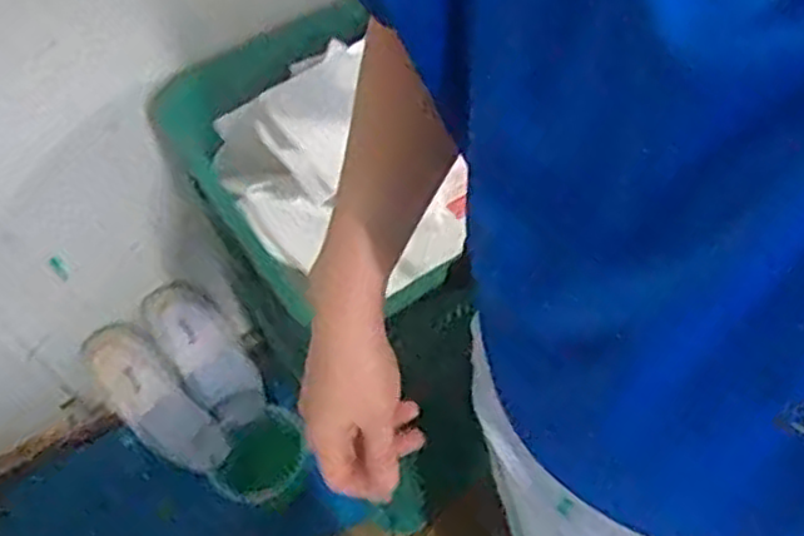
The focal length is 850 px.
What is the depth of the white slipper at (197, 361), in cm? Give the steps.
Edge pixels: (162, 286), (252, 420)
Actual size across the view ≈ 23.8 cm
Size in pixels = √((252 − 162)² + (420 − 286)²) = 161 px
Distance from the camera = focal length × actual size / size in pixels = 850 × 23.8 / 161 = 125.7 cm
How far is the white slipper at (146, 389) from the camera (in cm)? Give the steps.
Edge pixels: (97, 331), (208, 472)
Actual size across the view ≈ 25.6 cm
Size in pixels = √((208 − 97)² + (472 − 331)²) = 179 px
Distance from the camera = focal length × actual size / size in pixels = 850 × 25.6 / 179 = 121.6 cm
